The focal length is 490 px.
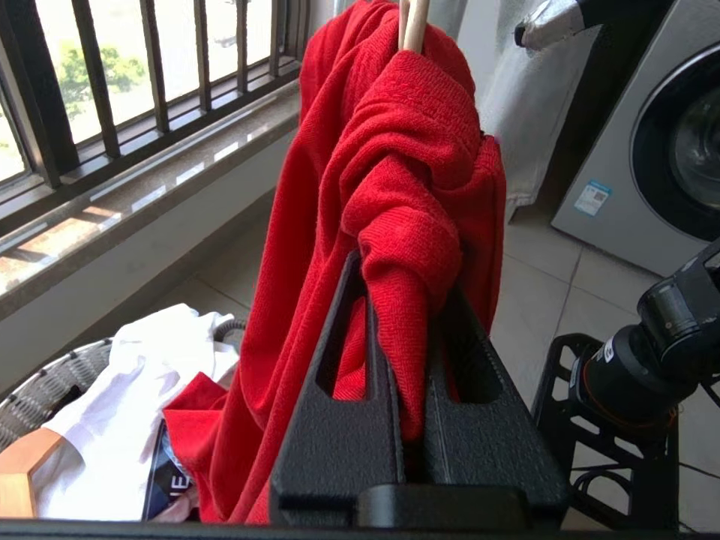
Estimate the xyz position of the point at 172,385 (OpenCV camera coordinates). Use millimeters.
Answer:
(-230, 142, 588)

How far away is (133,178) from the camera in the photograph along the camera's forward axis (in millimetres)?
962

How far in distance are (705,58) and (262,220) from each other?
3.613 feet

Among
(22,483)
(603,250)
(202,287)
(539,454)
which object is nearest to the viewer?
(539,454)

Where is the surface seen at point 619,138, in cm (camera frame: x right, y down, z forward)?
(65.6, -33.3, 124.4)

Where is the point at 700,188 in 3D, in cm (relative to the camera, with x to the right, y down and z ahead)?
(88.9, -21.2, 128.0)

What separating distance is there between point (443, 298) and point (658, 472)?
0.531 m

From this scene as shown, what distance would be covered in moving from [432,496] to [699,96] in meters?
1.380

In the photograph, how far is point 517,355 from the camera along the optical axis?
3.842 feet

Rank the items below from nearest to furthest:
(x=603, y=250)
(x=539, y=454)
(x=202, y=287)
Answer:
(x=539, y=454)
(x=202, y=287)
(x=603, y=250)

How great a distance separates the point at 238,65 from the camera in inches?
45.17

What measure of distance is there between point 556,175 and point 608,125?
1.151 feet

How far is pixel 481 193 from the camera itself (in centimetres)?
9.7

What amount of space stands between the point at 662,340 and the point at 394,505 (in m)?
0.455

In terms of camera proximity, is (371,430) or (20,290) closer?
(371,430)

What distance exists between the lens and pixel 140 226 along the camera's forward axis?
92.8 centimetres

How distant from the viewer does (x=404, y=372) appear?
0.264ft

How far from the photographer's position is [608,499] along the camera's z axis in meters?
0.481

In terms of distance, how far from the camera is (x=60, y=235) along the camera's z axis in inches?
32.58

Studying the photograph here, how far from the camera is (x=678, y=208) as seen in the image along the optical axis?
1.277m

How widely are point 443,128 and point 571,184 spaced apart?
57.59 inches

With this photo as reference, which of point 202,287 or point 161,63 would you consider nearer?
point 161,63

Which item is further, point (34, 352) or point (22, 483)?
point (34, 352)
